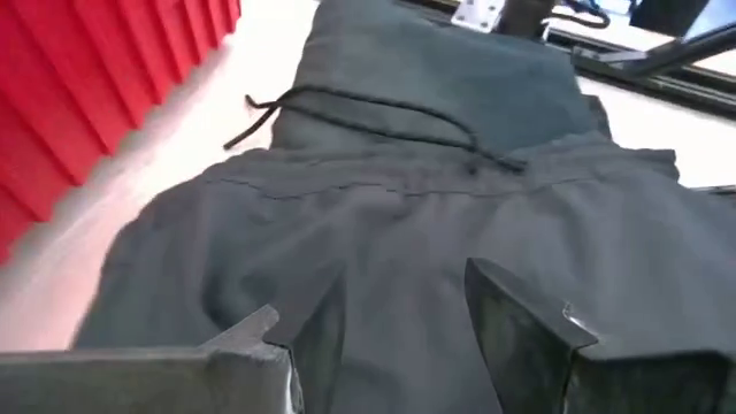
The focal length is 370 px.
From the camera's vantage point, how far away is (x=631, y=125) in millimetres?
387

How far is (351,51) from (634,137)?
29.8 centimetres

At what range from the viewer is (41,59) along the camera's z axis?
8.25 inches

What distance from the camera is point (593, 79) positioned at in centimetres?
43.3

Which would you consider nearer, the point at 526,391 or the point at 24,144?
the point at 526,391

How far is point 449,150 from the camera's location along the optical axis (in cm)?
28.3

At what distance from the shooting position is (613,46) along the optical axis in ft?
1.42

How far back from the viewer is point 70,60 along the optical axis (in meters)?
0.23

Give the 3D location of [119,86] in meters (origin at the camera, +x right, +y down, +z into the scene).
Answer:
(-0.182, -0.089, 0.266)

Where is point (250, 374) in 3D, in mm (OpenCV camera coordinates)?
(-14, 19, 44)

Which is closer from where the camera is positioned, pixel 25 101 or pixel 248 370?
pixel 248 370

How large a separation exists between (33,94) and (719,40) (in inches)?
21.71

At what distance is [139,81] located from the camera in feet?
0.94

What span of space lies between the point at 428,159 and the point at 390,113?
5.0cm

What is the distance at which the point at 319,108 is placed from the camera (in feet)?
0.96

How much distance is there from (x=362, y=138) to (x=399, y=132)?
29 millimetres

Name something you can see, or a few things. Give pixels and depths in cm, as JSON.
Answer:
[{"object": "drawstring", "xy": [381, 102], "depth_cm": 29.6}]

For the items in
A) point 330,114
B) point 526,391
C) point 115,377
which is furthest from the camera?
point 330,114
